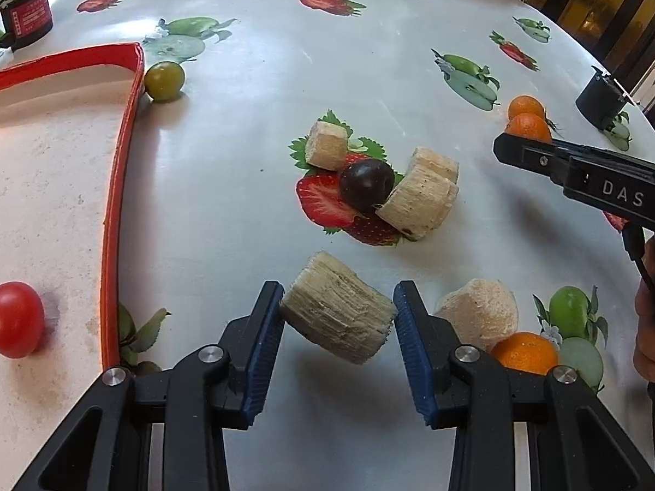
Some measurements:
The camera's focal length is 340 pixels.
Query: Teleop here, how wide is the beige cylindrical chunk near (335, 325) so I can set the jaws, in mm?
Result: Around 37 mm
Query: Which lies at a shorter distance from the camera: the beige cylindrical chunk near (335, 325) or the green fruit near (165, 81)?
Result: The beige cylindrical chunk
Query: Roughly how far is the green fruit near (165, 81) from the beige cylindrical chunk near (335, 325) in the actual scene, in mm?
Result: Around 175 mm
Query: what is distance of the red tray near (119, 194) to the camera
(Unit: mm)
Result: Around 131 mm
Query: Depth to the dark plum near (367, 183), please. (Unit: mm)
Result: Around 163 mm
